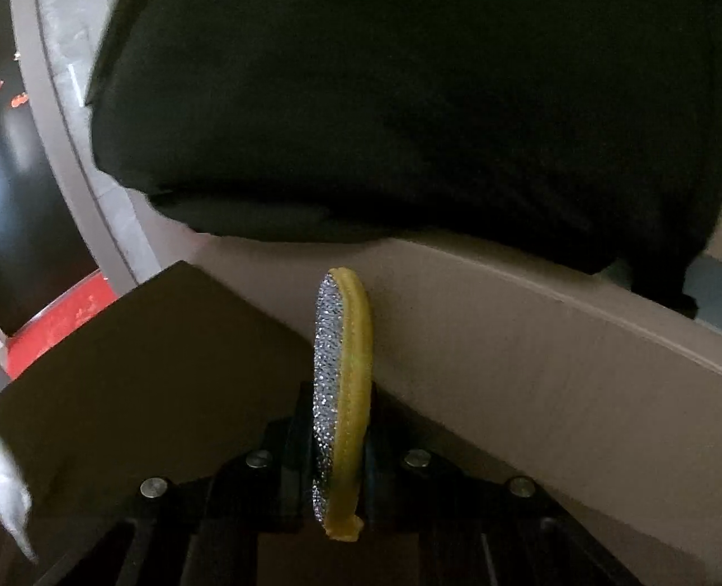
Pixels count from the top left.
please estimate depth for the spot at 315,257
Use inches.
7.0
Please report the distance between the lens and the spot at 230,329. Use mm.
275
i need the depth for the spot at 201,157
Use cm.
15.2
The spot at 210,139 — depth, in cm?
13.7
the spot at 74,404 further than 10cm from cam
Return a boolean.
true
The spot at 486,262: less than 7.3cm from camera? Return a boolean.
false
